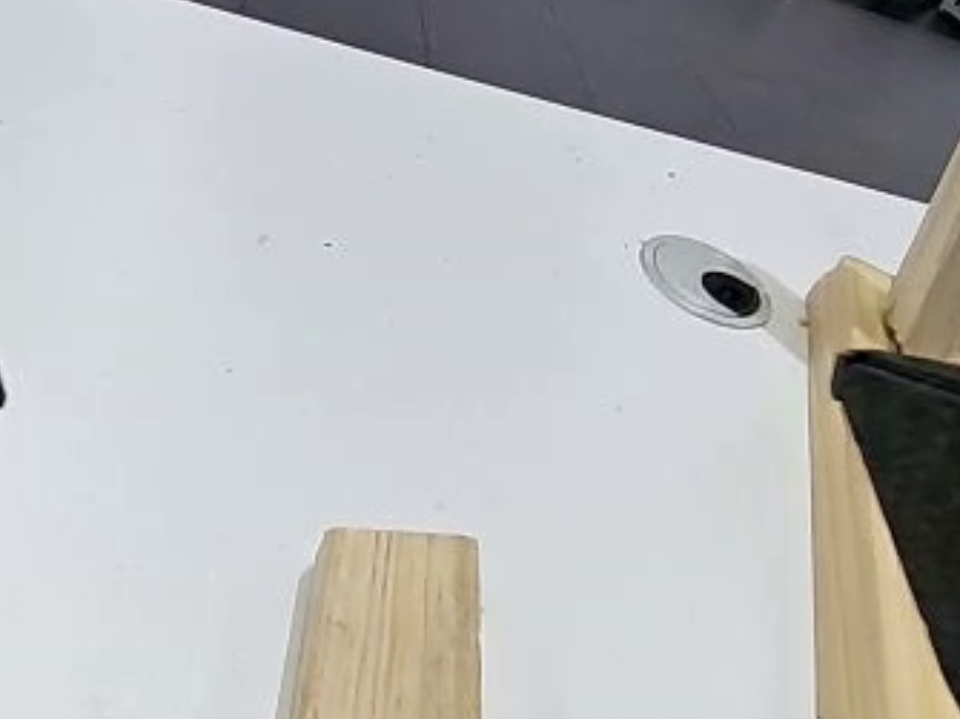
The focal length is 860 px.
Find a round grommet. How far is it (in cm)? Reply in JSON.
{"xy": [697, 276], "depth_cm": 37.7}
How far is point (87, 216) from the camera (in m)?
0.278
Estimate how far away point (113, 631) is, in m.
0.181
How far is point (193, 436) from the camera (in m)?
0.225
